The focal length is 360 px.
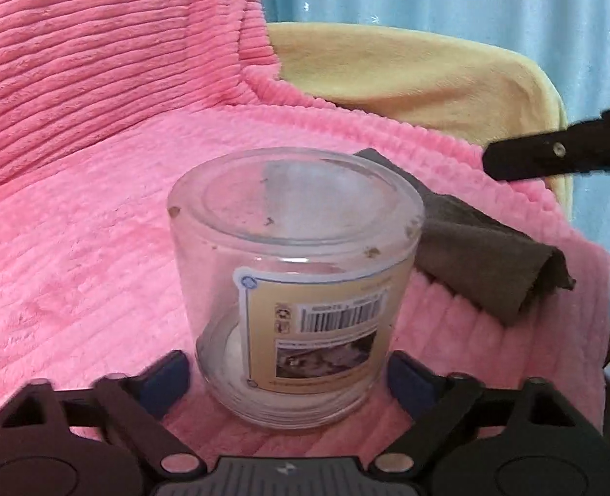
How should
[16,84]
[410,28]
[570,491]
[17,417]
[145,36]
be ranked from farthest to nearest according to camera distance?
[410,28] > [145,36] > [16,84] > [17,417] > [570,491]

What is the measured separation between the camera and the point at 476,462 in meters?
0.057

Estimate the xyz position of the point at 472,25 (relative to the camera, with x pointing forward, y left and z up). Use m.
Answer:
(0.573, -0.318, 0.434)

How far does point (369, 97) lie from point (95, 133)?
434 millimetres

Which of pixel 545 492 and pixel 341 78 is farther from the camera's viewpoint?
pixel 341 78

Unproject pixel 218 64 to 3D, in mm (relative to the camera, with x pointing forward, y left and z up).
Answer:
(596, 147, 326)

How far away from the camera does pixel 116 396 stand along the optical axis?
84 mm

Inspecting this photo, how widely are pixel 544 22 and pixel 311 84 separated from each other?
465mm

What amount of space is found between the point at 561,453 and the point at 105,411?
0.107 m

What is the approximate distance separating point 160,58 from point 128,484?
0.644m

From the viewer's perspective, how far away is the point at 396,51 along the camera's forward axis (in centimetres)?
53.7

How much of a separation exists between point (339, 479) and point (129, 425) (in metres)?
0.049

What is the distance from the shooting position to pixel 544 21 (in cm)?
48.8

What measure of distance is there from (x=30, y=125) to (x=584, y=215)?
0.968 meters

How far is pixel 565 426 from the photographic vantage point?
0.224 ft

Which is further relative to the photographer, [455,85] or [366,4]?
[366,4]

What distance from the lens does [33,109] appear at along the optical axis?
1.316ft

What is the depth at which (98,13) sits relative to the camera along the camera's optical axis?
17.02 inches

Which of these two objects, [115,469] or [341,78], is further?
[341,78]

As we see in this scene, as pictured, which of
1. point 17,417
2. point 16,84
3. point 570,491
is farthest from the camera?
point 16,84

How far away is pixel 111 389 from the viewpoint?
0.088m

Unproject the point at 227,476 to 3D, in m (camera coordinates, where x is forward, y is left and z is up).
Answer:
(0.056, 0.014, -0.040)

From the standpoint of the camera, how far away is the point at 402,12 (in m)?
0.649
